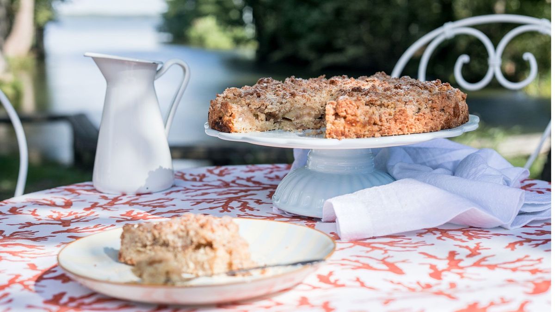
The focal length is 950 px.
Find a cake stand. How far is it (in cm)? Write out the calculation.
Position in the image: (330, 163)
Edge pixels: (208, 135), (477, 126)
Size in pixels = √((477 − 208)² + (135 − 126)²) = 269 px
True size ≈ 28.5 cm
Depth = focal length × true size ÷ size in pixels = 950 × 28.5 ÷ 269 = 100.7 cm
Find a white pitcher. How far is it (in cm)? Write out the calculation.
Position in the image: (133, 127)
Edge pixels: (131, 192), (136, 59)
Size in pixels = √((136 − 131)² + (192 − 59)²) = 133 px
True size ≈ 15.2 cm
Depth = focal length × true size ÷ size in pixels = 950 × 15.2 ÷ 133 = 108.6 cm
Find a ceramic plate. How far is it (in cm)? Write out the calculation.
Position in the image: (222, 289)
Edge pixels: (60, 267), (333, 251)
Size in pixels = √((333 − 60)² + (267 − 251)²) = 273 px
True size ≈ 23.2 cm
Depth = focal length × true size ÷ size in pixels = 950 × 23.2 ÷ 273 = 80.7 cm
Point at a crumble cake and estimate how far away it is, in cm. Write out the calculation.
Position in the image: (341, 105)
Edge pixels: (210, 107), (465, 105)
Size in pixels = √((465 − 210)² + (107 − 105)²) = 255 px
True size ≈ 28.3 cm
Depth = focal length × true size ÷ size in pixels = 950 × 28.3 ÷ 255 = 105.4 cm
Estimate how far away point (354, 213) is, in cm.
91.3
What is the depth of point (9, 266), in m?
0.855
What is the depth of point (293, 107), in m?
1.075
